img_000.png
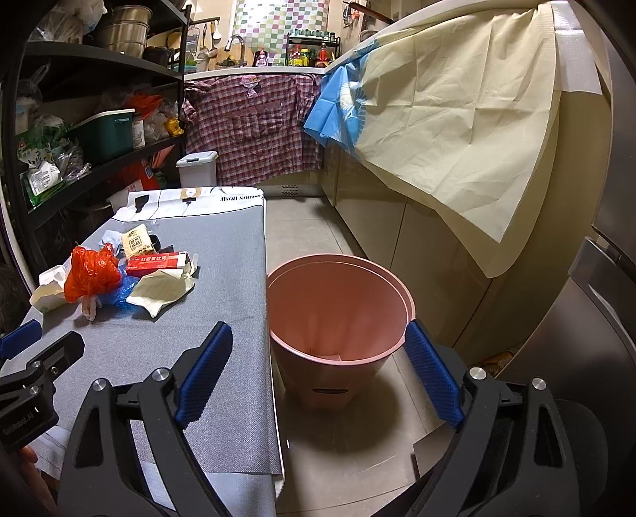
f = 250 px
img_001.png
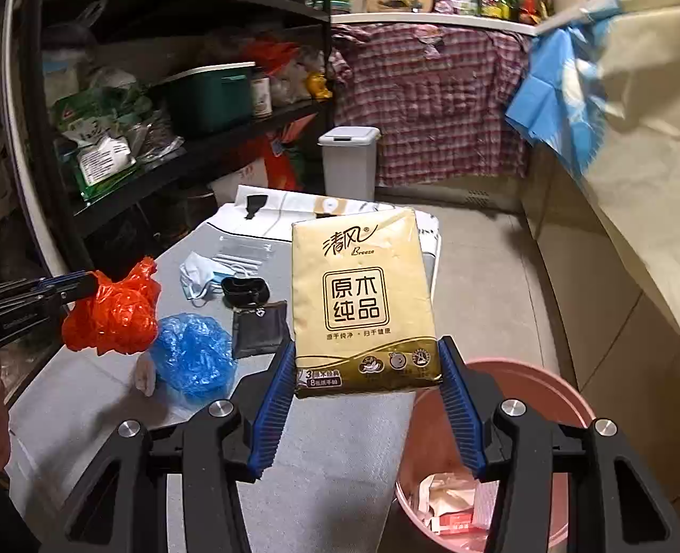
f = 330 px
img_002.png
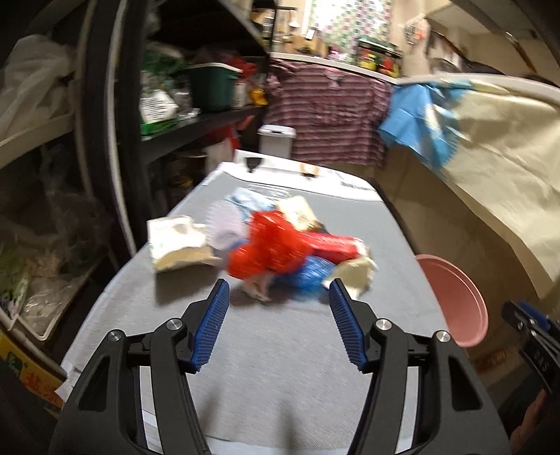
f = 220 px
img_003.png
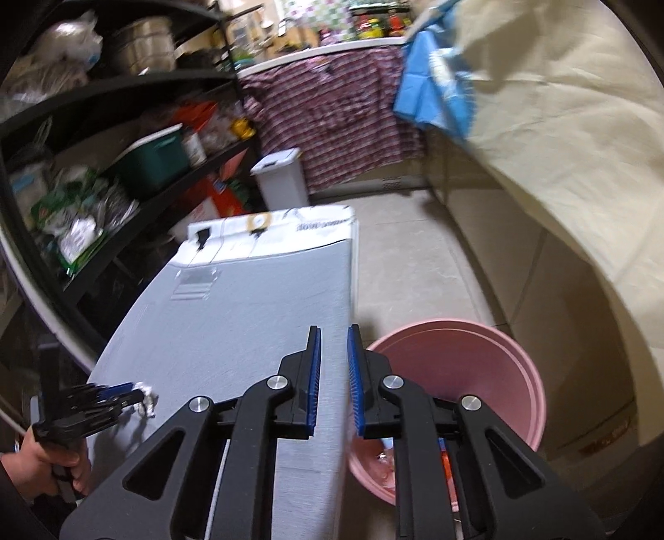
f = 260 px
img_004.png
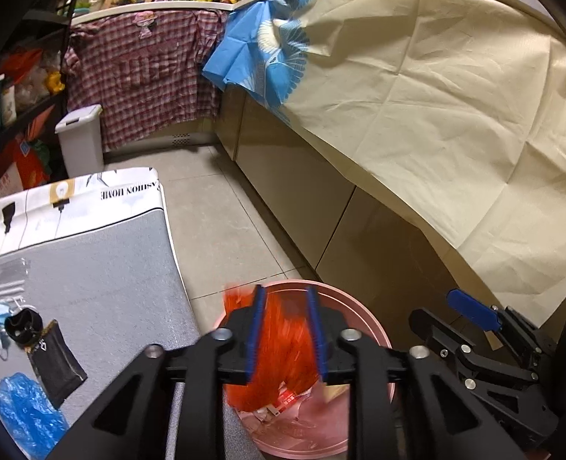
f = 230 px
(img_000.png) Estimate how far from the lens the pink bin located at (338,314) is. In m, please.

Around 0.529 m.

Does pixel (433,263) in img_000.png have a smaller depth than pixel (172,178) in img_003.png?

Yes.

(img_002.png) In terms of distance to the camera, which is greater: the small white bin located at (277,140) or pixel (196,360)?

The small white bin located at (277,140).

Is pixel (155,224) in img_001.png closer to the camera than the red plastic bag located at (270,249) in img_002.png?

No.

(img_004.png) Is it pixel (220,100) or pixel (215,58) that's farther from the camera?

Pixel (220,100).

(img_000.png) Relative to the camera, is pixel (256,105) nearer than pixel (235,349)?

No.

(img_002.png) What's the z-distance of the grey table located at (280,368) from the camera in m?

Around 0.184 m.

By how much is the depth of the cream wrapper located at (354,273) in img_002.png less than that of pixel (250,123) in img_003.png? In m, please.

0.791 m.

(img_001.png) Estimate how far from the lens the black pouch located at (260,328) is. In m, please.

Around 0.387 m.

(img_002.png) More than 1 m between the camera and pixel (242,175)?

No.

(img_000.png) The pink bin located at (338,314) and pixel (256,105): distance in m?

Around 1.203 m.

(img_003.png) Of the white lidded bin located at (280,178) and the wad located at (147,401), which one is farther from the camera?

The white lidded bin.

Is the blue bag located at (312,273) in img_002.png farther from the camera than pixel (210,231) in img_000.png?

No.

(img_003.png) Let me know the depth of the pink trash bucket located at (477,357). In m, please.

Around 0.314 m.

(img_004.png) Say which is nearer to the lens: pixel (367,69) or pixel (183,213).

Pixel (367,69).

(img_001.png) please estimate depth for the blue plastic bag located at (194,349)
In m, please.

Around 0.327 m.

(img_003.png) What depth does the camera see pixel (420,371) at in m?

Around 0.369 m.

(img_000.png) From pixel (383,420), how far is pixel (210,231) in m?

Around 0.551 m.

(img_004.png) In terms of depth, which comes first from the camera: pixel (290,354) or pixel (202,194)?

Pixel (290,354).

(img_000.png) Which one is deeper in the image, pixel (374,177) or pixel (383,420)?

Pixel (374,177).

